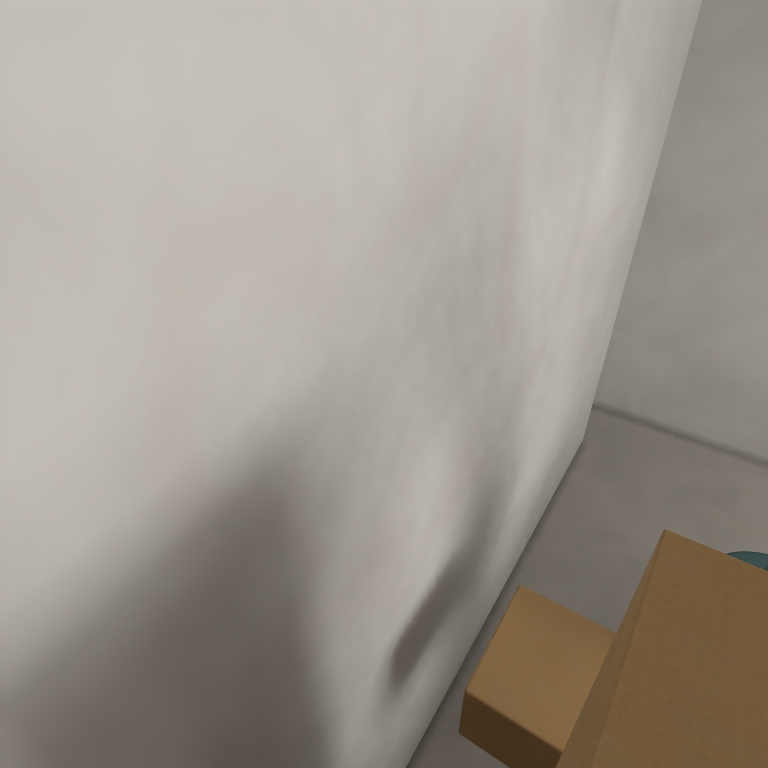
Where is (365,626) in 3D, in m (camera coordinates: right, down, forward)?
(-0.034, 0.440, 1.008)

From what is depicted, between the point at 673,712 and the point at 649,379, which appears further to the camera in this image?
the point at 649,379

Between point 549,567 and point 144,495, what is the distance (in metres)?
2.181

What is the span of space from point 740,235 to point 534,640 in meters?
2.034

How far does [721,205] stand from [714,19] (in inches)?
26.76

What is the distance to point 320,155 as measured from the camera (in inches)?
19.60

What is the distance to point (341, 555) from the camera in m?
0.818

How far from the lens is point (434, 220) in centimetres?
72.2

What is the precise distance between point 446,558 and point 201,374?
1.021 m

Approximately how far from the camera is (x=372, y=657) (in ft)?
3.616

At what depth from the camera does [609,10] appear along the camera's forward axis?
1036 millimetres

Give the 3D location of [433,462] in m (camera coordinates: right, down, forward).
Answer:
(0.092, 0.146, 1.030)

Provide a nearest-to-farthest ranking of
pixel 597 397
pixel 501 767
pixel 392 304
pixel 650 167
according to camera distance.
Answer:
pixel 392 304
pixel 501 767
pixel 650 167
pixel 597 397

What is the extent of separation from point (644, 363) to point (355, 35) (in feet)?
8.987

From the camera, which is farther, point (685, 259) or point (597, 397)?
point (597, 397)

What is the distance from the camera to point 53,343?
34.7cm

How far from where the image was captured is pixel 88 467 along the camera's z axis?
1.308ft

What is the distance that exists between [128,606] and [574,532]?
2301mm

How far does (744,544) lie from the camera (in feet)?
7.863

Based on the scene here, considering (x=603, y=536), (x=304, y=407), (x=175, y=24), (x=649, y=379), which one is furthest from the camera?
(x=649, y=379)

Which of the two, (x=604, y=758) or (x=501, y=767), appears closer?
(x=604, y=758)

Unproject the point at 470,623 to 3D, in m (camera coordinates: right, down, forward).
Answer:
(0.296, 0.818, 1.897)

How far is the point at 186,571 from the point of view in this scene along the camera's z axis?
0.529 meters
